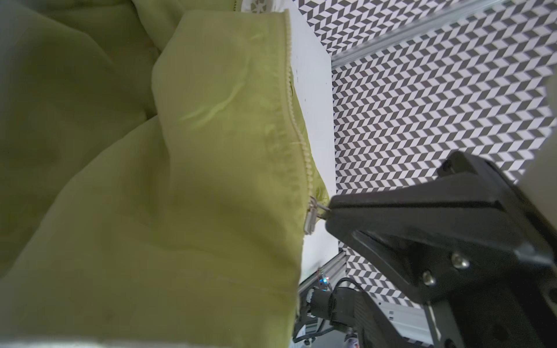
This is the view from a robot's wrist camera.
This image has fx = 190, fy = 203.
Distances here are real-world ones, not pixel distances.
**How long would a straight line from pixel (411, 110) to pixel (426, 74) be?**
11.0 cm

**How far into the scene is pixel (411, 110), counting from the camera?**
68.3 cm

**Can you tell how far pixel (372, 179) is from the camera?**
78.3 cm

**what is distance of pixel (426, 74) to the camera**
65.0 cm

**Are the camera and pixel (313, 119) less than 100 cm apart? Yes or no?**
yes

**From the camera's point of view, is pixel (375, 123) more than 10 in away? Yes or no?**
yes

